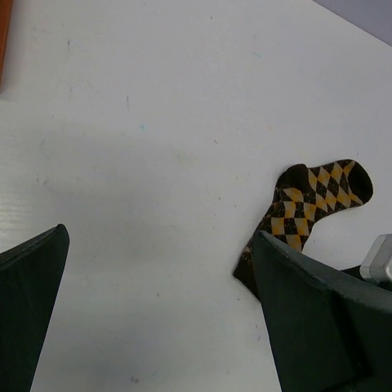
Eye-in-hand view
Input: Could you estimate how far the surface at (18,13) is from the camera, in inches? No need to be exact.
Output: I'd estimate 13 inches.
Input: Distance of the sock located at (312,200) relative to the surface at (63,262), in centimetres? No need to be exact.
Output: Straight line: 41 centimetres.
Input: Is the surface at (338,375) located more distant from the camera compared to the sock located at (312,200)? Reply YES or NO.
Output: NO
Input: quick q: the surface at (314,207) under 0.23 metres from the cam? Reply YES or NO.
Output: NO
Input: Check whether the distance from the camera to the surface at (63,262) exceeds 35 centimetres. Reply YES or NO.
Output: NO
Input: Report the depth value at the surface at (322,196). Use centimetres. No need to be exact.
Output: Somewhere near 50 centimetres.
